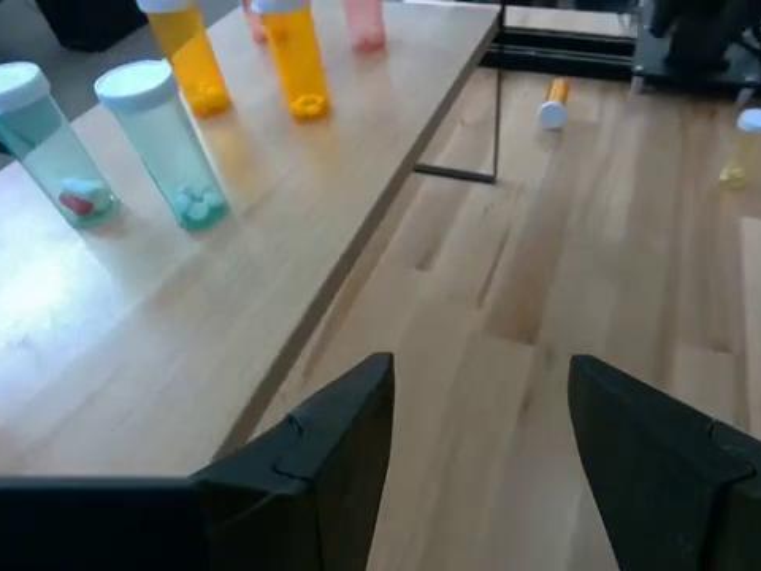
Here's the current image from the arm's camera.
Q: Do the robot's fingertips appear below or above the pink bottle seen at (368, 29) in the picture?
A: below
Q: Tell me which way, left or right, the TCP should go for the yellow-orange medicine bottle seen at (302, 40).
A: left
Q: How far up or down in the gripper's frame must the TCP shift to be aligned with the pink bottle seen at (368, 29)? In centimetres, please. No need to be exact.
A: 10 up
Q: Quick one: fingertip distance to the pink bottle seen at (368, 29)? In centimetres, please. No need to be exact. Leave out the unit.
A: 28
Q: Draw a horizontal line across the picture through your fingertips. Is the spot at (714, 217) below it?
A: no
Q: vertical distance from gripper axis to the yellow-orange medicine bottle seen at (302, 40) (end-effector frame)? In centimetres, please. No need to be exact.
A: 8 up
